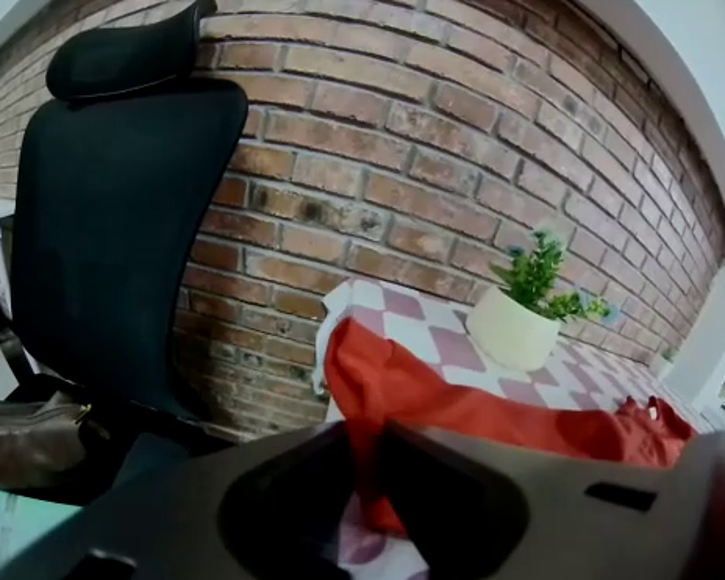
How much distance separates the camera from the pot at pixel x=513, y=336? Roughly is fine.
10 in
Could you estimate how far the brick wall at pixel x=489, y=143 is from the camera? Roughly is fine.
13 in
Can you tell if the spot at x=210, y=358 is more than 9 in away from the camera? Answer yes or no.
yes
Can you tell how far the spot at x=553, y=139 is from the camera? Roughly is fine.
13 in
